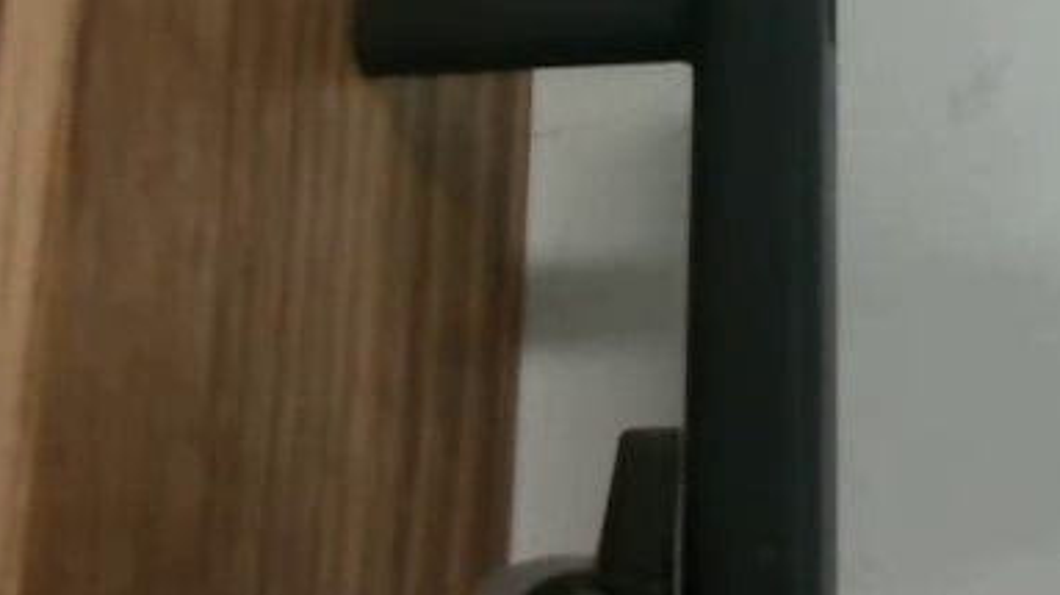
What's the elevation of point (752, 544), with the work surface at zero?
0.072 metres
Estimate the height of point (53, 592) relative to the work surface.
0.113 metres
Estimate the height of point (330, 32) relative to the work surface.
0.075 metres
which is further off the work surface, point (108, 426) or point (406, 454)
Point (108, 426)
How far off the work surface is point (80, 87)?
0.119 metres
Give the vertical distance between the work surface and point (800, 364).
0.070 metres
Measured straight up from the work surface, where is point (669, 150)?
0.000 metres
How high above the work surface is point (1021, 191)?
0.000 metres
